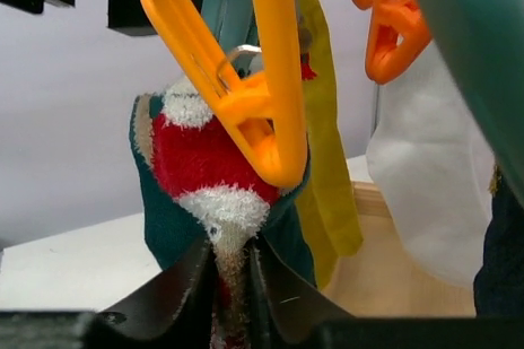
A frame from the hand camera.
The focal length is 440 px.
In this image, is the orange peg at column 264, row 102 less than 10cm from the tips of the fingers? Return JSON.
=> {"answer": true}
